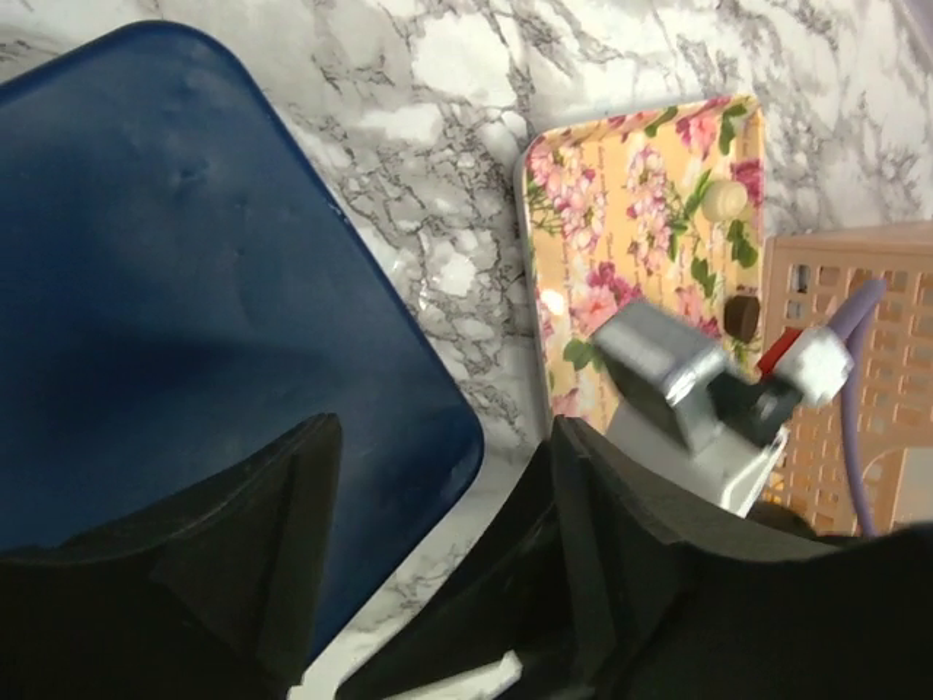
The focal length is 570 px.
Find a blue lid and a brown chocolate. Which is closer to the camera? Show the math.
Blue lid: at (196, 302), depth ≈ 15.8 cm
Brown chocolate: at (744, 309), depth ≈ 41.1 cm
Depths: 15.8 < 41.1
Closer to the camera: blue lid
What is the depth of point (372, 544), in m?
0.207
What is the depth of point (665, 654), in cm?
7.1
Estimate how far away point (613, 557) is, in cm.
9.5
